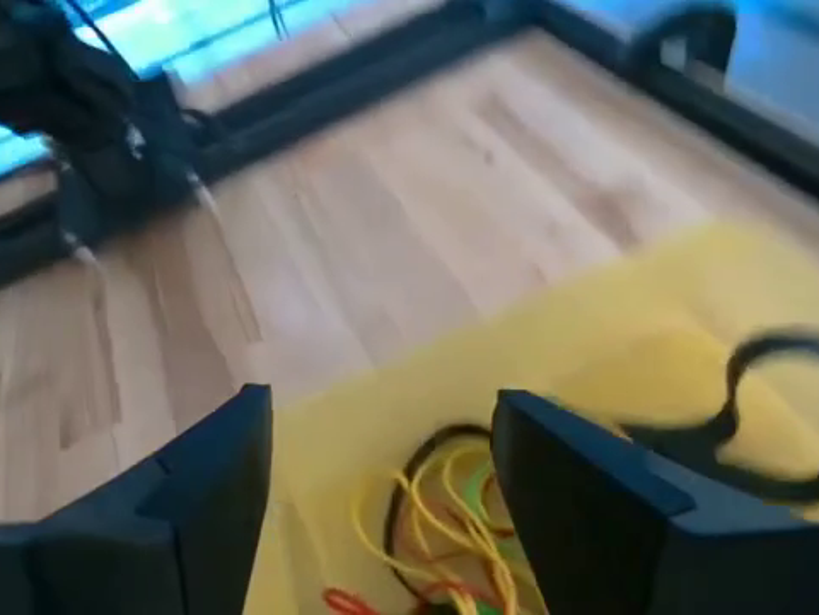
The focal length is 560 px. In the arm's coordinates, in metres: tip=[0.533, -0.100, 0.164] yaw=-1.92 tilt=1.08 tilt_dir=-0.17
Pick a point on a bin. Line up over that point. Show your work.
Bin: at (599, 376)
Where the gripper would land: (483, 590)
Offset right in the image ≈ 0.071 m
Offset up in the image ≈ 0.092 m
Image right, in the arm's axes = (cos(yaw), sin(yaw)) = (cos(-1.92), sin(-1.92)) = (-0.342, -0.940)
Image up, in the arm's axes = (-sin(yaw), cos(yaw)) = (0.940, -0.342)
Move = offset right × image right + offset up × image up = 0.071 × (-0.342, -0.940) + 0.092 × (0.940, -0.342) = (0.062, -0.098) m
New position = tip + move = (0.533, -0.100) + (0.062, -0.098) = (0.595, -0.198) m
Length of the move = √(0.062² + (-0.098)²) = 0.116 m
Already lined up (within 0.02 m)? 0.116 ≥ 0.02, so no
